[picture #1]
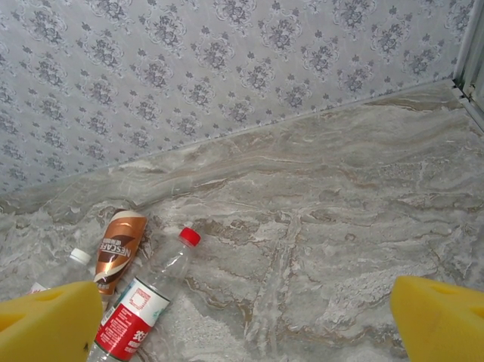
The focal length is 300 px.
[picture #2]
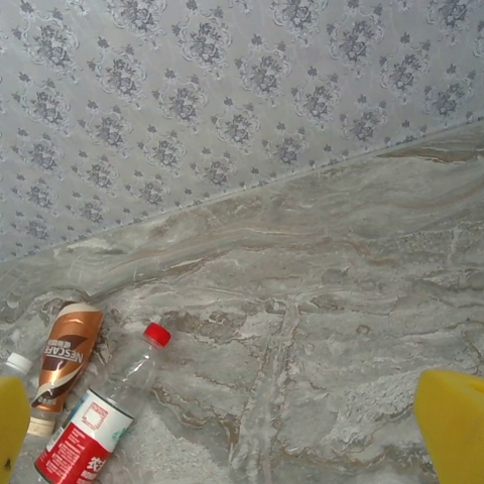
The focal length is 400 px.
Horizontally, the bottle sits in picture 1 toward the left.
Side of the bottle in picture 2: left.
